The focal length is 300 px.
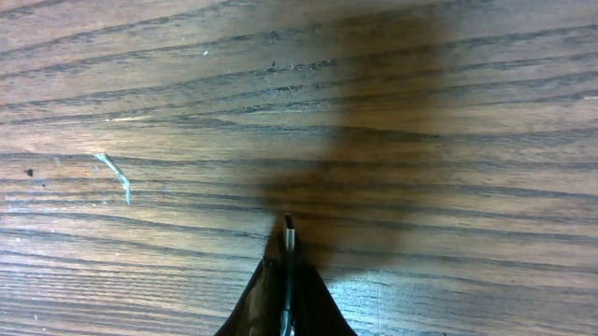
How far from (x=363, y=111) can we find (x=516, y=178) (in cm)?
4.2

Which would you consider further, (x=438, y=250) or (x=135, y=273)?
(x=135, y=273)

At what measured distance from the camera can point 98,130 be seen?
8.9 centimetres

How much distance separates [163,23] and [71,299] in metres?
0.114

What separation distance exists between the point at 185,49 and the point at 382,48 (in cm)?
4.9

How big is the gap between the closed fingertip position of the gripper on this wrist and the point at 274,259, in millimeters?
9

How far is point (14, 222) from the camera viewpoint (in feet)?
0.358

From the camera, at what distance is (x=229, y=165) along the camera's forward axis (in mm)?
87

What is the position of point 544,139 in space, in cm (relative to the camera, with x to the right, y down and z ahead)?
(5.9, -0.6, 7.1)

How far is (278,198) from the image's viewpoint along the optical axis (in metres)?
0.088

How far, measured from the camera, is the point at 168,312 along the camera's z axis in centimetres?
11.4

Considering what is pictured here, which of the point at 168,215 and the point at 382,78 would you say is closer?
the point at 382,78

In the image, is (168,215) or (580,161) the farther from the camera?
(168,215)

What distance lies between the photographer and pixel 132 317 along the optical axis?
118 mm

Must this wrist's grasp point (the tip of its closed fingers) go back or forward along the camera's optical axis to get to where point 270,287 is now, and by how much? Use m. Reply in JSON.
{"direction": "back", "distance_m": 0.021}

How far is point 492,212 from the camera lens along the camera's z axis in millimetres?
80

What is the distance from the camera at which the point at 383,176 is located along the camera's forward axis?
0.081 m

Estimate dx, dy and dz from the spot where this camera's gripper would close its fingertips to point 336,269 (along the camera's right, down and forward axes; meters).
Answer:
(0.013, -0.003, -0.001)

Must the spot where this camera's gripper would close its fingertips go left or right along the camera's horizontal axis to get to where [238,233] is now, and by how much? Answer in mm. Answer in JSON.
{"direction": "left", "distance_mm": 18}

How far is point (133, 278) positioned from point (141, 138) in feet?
0.183

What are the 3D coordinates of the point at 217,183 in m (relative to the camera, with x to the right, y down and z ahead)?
(-0.023, 0.005, 0.090)

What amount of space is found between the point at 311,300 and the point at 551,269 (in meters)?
0.069

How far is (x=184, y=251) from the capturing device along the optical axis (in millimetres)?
101

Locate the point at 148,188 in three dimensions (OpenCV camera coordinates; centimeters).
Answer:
(-4.6, 0.7, 9.4)

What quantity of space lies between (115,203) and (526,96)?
0.119m
